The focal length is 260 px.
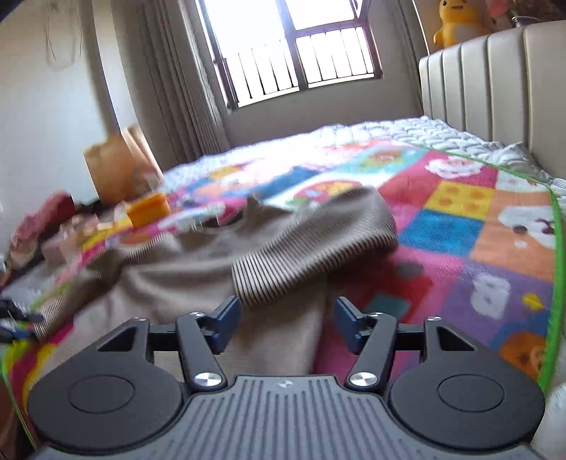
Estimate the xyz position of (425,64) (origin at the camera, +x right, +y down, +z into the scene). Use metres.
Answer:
(0.658, -0.827, 0.907)

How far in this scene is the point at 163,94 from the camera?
6.670 ft

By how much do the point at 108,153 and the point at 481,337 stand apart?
1288mm

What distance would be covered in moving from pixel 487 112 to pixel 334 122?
5.335 feet

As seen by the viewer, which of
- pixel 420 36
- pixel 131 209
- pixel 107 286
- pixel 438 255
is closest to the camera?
pixel 438 255

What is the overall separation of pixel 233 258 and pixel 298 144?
807mm

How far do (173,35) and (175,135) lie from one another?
3.327ft

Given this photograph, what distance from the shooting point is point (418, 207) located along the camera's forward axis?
0.339 meters

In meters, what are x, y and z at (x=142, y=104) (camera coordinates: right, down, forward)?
(-1.290, -1.224, 1.895)

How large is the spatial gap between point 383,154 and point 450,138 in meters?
0.262

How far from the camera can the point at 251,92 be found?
209.9 cm

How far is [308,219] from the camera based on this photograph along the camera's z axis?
0.936 ft

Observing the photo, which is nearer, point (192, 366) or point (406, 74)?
point (192, 366)

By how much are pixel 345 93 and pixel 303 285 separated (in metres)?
2.118

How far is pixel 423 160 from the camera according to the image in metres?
0.491

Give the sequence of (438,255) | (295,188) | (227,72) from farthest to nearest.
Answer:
1. (227,72)
2. (295,188)
3. (438,255)

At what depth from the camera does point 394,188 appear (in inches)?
15.79

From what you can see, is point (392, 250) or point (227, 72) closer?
point (392, 250)

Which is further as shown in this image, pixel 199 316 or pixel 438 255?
pixel 438 255

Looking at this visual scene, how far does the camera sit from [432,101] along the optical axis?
949 mm

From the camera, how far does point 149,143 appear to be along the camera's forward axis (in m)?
2.016

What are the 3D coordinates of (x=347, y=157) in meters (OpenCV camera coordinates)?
(0.162, -0.215, 0.655)

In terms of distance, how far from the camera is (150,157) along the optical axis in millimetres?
1087
